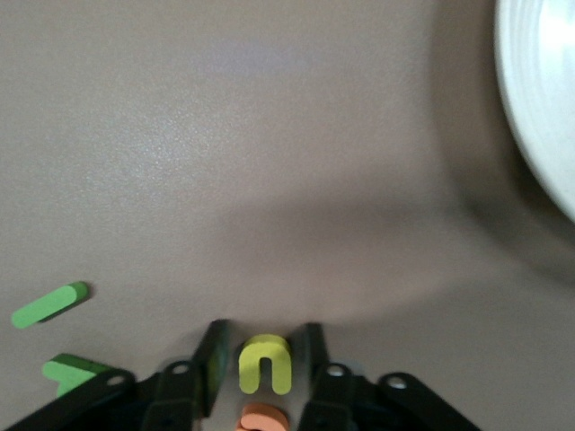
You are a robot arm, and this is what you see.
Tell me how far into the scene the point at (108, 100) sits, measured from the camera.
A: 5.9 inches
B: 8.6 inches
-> A
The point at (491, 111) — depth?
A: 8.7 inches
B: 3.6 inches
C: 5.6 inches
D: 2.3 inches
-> C
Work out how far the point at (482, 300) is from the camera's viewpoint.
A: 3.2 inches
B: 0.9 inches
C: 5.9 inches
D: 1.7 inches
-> C
